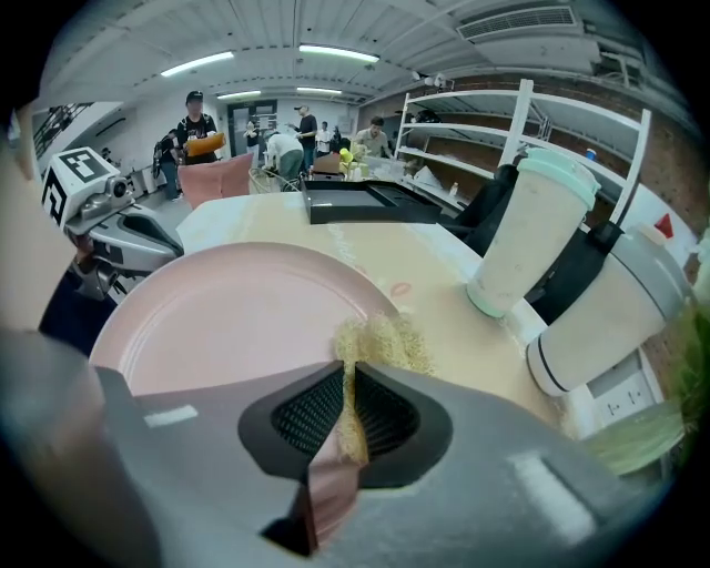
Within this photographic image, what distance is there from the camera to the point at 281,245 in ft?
0.531

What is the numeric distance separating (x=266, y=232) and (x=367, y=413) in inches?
11.06

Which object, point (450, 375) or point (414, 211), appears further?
point (414, 211)

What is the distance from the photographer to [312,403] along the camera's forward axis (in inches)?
2.75

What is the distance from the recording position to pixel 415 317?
166 millimetres

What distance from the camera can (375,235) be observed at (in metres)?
0.286

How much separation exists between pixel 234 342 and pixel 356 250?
190 mm

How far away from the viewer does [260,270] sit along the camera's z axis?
0.165 metres

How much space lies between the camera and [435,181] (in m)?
1.980

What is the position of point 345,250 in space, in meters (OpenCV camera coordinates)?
(-0.008, -0.042, 0.242)

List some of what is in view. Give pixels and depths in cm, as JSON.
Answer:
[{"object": "sponge", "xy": [382, 342], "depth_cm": 11.4}]

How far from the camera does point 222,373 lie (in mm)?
99

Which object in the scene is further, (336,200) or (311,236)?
(336,200)

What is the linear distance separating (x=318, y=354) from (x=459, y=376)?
12.5 cm

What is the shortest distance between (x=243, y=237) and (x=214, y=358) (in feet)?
0.659

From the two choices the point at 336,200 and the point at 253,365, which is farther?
the point at 336,200

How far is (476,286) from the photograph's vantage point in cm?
18.4

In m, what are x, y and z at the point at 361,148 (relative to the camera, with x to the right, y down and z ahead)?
(0.073, -0.975, 1.063)
